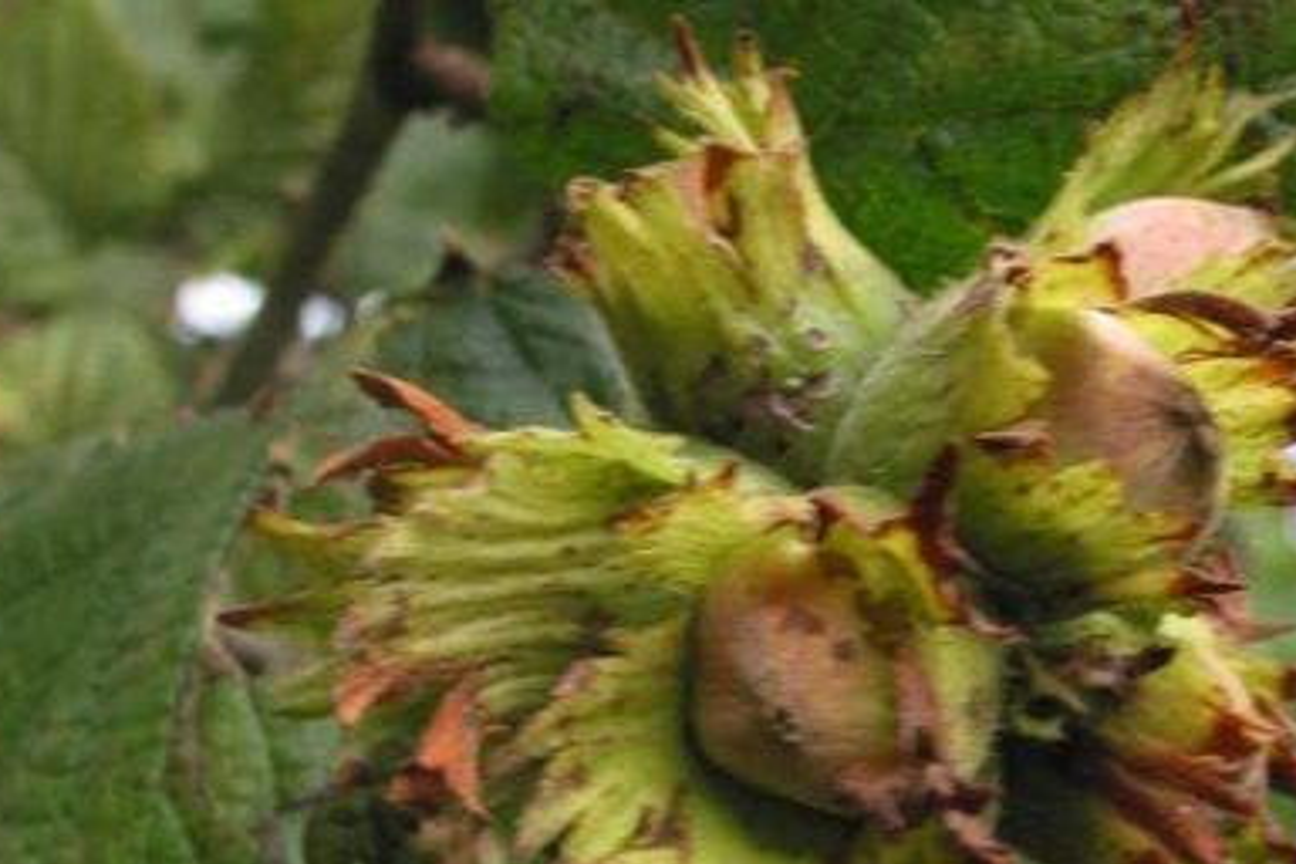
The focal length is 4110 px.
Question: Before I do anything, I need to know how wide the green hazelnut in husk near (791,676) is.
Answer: 15 mm

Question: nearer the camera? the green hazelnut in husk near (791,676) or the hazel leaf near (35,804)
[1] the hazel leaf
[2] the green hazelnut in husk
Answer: 2

